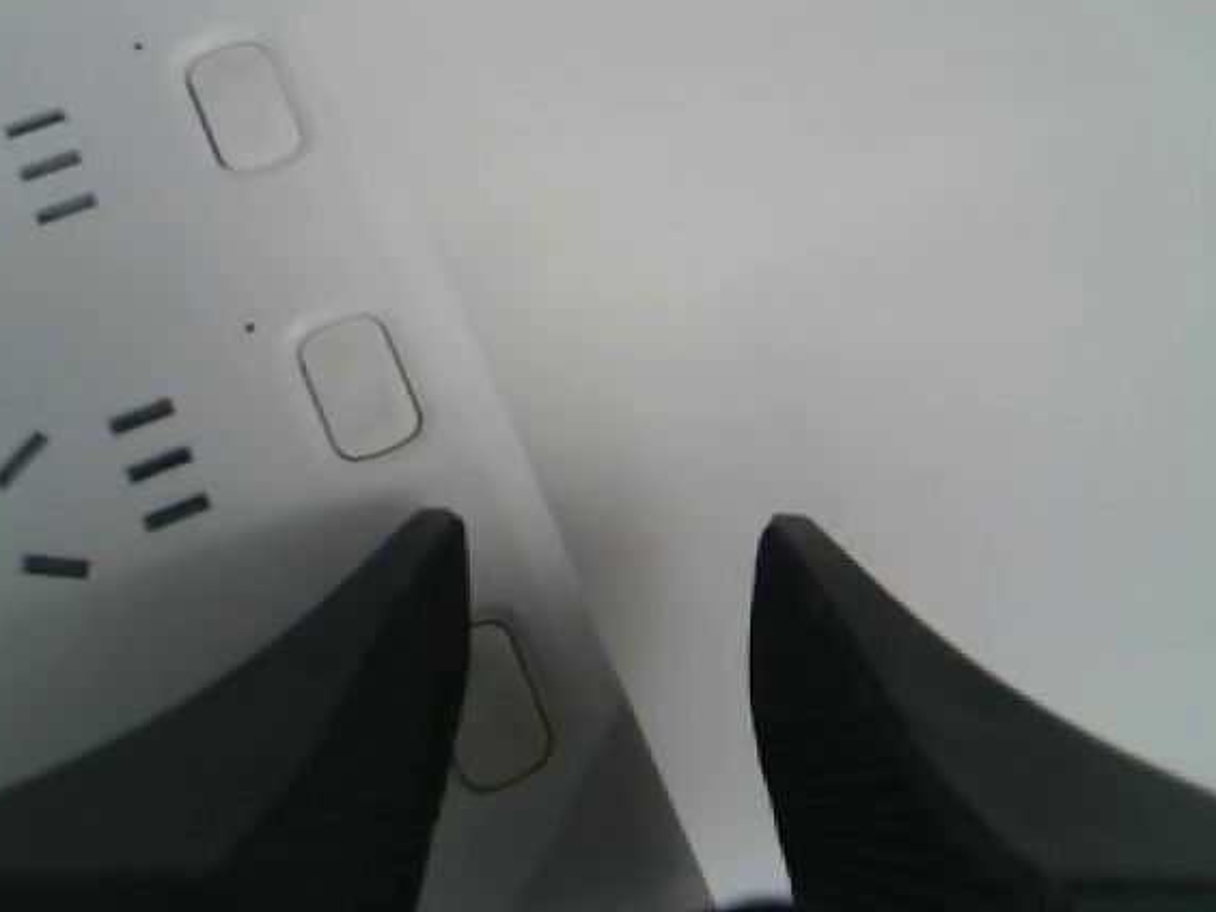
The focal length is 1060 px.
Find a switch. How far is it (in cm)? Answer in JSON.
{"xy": [238, 87], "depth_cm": 14.4}
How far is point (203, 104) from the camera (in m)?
0.142
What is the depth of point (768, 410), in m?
0.166
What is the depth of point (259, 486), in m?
0.131
